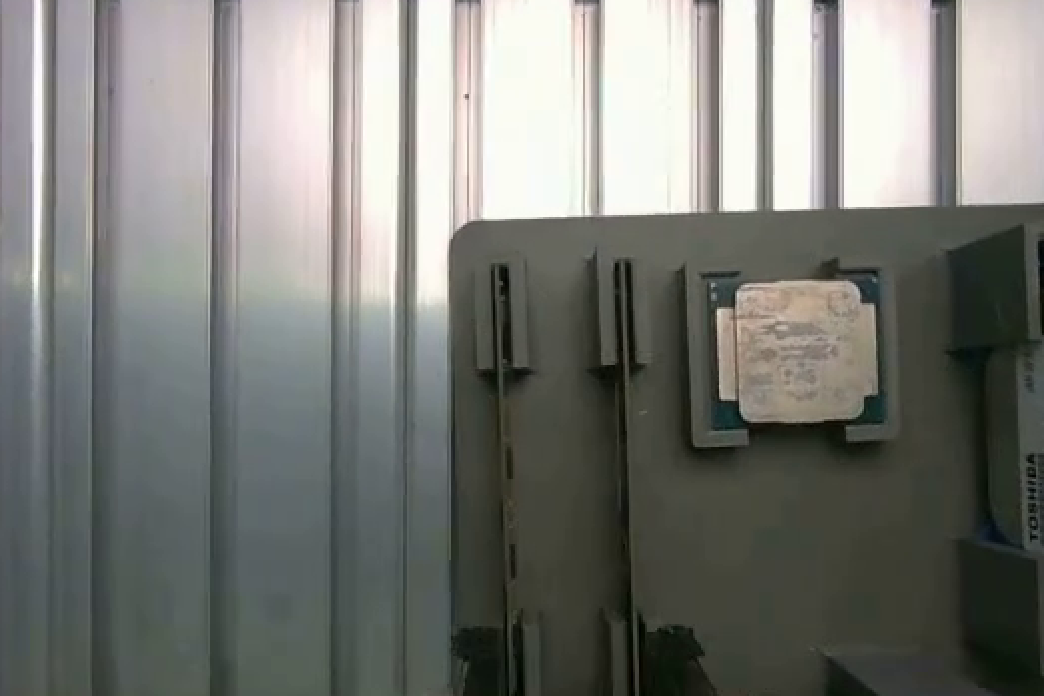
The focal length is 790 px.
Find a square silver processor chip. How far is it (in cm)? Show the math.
Location: (804, 333)
Endpoints: (806, 281), (806, 422)
Span in pixels = 422 - 281 = 141 px
True span ~ 4.3 cm
Distance from the camera = focal length * true span / span in pixels = 790 * 4.3 / 141 = 24.1 cm
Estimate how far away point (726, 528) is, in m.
0.251
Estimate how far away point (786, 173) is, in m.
0.261
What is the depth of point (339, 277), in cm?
26.0
